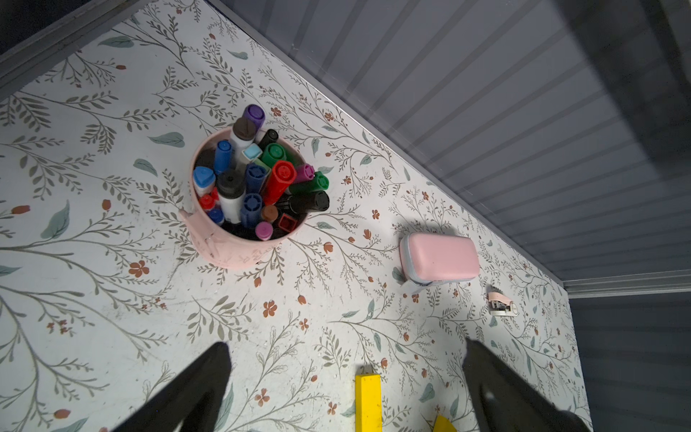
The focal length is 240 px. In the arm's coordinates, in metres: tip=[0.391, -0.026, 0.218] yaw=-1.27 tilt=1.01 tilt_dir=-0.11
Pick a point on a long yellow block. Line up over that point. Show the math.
Long yellow block: at (368, 383)
Spot straight below the gripper: (242, 340)
Error right in the picture ≈ 0.147 m
Error up in the picture ≈ -0.046 m
Picture right, in the arm's axes = (cos(yaw), sin(yaw)) = (cos(-1.27), sin(-1.27)) = (0.296, -0.955)
Picture up, in the arm's axes = (-sin(yaw), cos(yaw)) = (0.955, 0.296)
Move = error right * picture right + error up * picture up = 0.147 * (0.296, -0.955) + (-0.046) * (0.955, 0.296) = (0.000, -0.154) m
Goal = tip + move = (0.391, -0.026) + (0.000, -0.154) = (0.391, -0.180) m
Length of the move = sqrt(0.000^2 + (-0.154)^2) = 0.154 m
Already lined up (within 0.02 m)? 0.154 >= 0.02, so no
